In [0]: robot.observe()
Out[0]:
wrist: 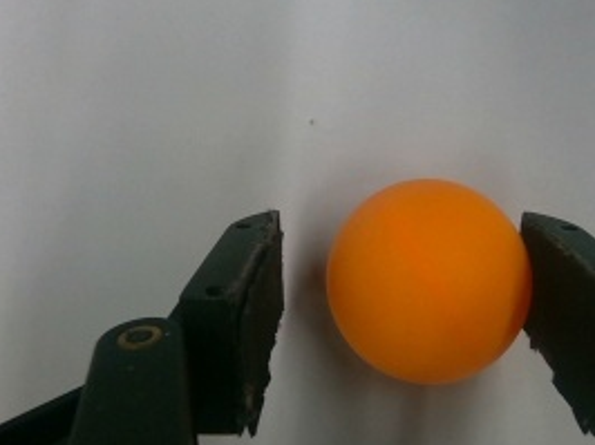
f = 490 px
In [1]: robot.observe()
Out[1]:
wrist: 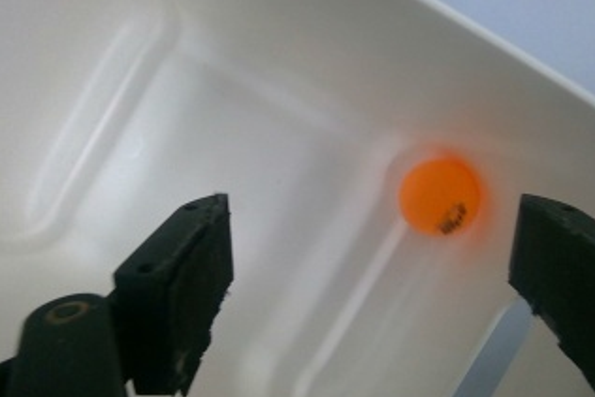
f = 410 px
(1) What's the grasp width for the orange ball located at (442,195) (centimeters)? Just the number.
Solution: 4.4
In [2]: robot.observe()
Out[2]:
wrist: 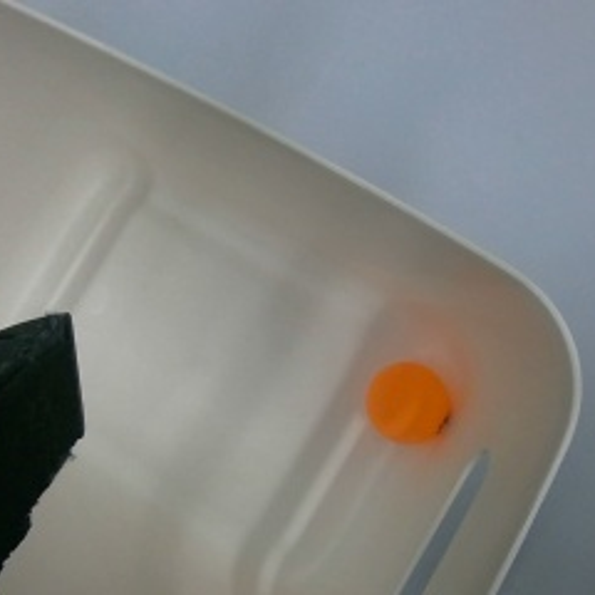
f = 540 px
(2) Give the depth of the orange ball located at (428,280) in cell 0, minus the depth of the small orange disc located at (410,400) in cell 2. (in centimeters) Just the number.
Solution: -18.0
